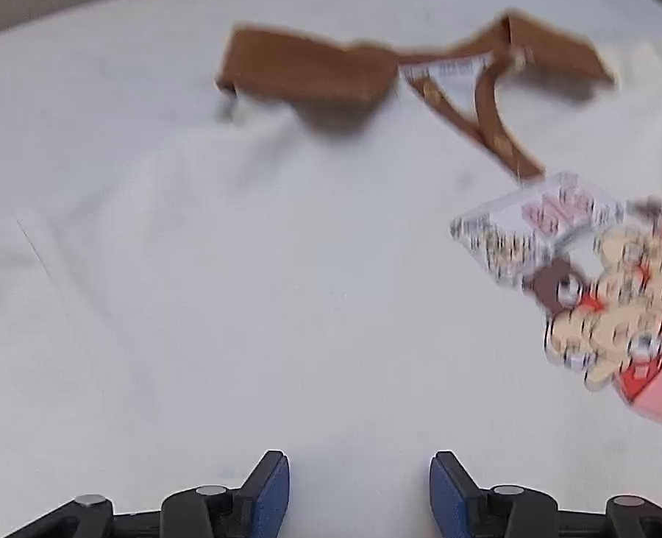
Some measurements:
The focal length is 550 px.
pixel 185,146 depth: 30.4 cm
nearest pick (pixel 312,425, pixel 444,6): pixel 312,425
depth to pixel 391,26: 44.0 cm
pixel 73,43 z-depth: 40.2 cm
pixel 47,70 distance from lens: 37.2 cm
point-to-point distance pixel 185,146–pixel 444,6: 31.6 cm
pixel 98,77 range from camera: 36.2 cm
